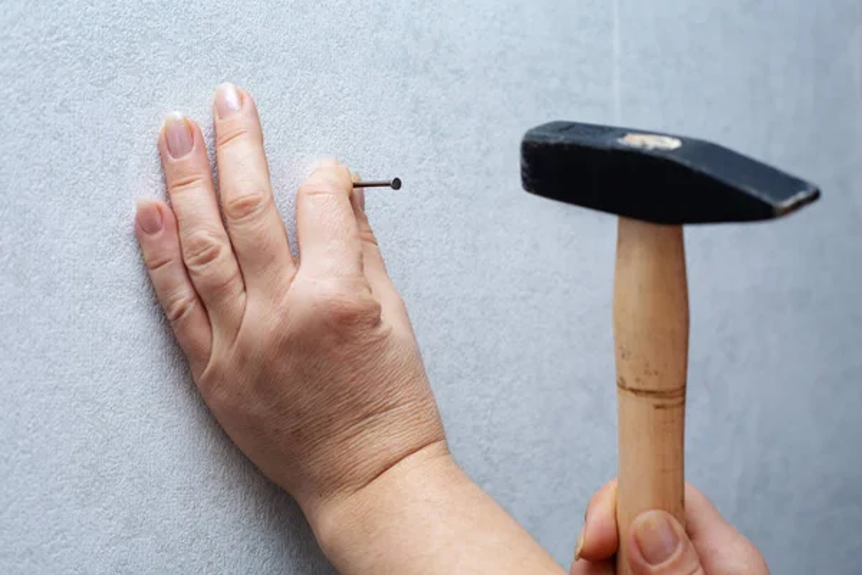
Input: Using depth, how far is the black hammer head at (654,177) from the hammer at (651,273)? No need to be exact. Tell me briefly.
Output: About 4 cm, straight-line.
Input: Using depth, how far is the spot at pixel (188,440) from the spot at pixel (424,59)? No need to be exact. Tell me briefly.
Output: About 21 cm, straight-line.
Input: Using depth, how far is the spot at pixel (381,99) from the spot at pixel (2,480)? No need to be exact. Tell me briefly.
Output: About 24 cm, straight-line.
Input: Would the black hammer head at (654,177) be more than 60 cm from the camera in this shot?
Output: no
Input: Is the hammer at (651,273) in front of the spot at pixel (188,440), as seen from the camera?
Output: yes
Input: Work out how far the spot at pixel (2,480) is from the camera's viewpoint. No need to be exact. Tell me briefly.
Output: Estimated at 57 cm.
